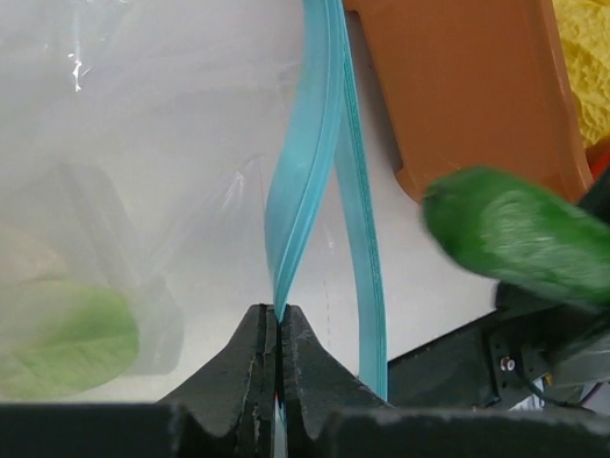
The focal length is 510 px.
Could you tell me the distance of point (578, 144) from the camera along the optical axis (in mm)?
258

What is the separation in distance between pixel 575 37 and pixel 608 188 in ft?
0.698

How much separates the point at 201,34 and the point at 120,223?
138 millimetres

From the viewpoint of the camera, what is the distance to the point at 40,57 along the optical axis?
29.3 centimetres

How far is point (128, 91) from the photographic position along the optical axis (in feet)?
1.041

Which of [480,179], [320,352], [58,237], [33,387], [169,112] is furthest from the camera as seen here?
[169,112]

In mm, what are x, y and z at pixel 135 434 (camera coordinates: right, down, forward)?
(-11, 13, 32)

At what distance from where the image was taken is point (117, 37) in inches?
12.39

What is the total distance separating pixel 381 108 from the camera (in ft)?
1.344

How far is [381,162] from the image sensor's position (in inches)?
16.21

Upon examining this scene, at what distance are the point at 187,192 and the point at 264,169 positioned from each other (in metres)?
0.060

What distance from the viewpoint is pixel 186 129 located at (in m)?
0.335

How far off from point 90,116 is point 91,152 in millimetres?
22

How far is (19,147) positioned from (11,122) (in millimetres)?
14

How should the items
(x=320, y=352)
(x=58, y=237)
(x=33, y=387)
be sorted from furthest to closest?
1. (x=58, y=237)
2. (x=33, y=387)
3. (x=320, y=352)

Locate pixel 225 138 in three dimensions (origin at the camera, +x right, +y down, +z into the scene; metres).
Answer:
(-0.055, -0.062, 0.349)

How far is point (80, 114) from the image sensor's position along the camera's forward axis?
0.303m

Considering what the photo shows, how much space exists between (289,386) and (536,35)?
23.8 centimetres

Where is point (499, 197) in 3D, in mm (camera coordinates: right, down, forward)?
(48, -8, 128)

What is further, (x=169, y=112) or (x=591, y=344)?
(x=169, y=112)

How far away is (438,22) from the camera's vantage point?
31.0 cm

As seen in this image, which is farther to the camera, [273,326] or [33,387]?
[33,387]

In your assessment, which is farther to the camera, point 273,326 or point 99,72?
point 99,72
